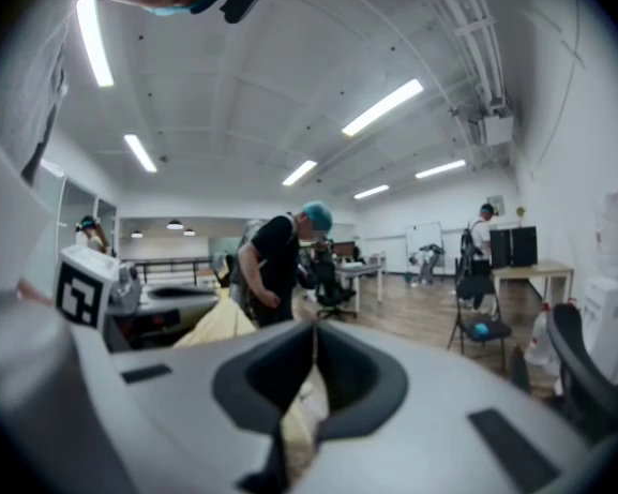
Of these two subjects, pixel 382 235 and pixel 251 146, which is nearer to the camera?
pixel 251 146

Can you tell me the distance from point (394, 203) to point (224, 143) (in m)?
5.536

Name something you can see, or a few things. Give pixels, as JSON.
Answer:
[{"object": "clothing", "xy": [299, 418]}]

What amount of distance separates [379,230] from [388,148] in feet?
10.382

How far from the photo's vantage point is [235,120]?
254.8cm

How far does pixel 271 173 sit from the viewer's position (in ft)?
16.038

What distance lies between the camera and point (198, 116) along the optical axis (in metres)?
2.257

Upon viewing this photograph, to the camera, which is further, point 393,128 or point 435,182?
point 435,182

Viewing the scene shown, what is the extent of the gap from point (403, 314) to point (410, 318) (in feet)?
0.668

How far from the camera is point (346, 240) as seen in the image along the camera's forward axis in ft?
21.040

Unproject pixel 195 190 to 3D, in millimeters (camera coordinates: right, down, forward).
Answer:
(-3252, -1589, 3940)

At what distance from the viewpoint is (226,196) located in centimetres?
433.0

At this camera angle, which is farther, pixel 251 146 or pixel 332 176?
pixel 332 176

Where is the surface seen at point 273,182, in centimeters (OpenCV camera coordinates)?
(-115.2, -207.1, 494.4)

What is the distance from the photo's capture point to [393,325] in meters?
2.090

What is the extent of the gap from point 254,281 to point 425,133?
427.2cm

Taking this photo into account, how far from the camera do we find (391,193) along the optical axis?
5278 mm

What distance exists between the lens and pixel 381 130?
8.873 ft
